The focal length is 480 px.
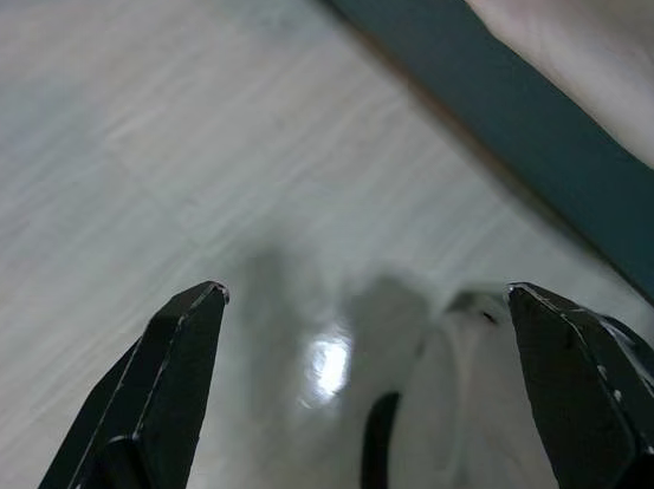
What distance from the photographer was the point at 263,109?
25.04 inches

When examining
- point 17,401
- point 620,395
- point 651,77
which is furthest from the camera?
point 17,401

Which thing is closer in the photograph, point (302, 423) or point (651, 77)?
point (651, 77)

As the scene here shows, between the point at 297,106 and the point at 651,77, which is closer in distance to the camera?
the point at 651,77

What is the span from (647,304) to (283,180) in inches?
19.09

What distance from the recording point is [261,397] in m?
0.57

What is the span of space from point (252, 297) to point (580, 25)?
0.44 m

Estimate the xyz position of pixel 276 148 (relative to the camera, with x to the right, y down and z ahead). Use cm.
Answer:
(-6.5, -12.4, 61.9)

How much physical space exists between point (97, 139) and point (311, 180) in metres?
0.28

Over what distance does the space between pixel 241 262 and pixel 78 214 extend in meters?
0.21

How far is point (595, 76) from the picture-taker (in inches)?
13.19

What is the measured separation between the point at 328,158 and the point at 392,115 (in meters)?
0.11

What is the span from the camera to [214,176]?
621mm

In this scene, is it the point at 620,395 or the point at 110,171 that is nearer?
the point at 620,395

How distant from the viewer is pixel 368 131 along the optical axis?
2.091 feet

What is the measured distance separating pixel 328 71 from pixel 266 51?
8.8cm

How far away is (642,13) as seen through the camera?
0.925 ft

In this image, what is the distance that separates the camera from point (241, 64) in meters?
0.65

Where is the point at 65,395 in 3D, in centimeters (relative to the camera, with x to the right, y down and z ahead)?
(-30.4, 17.5, 56.6)

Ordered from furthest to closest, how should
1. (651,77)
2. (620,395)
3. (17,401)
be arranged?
(17,401) → (651,77) → (620,395)

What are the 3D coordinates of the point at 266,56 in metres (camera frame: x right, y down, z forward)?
(-0.082, -0.256, 0.650)

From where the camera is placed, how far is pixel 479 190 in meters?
0.62

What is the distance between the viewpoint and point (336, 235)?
61.7 cm
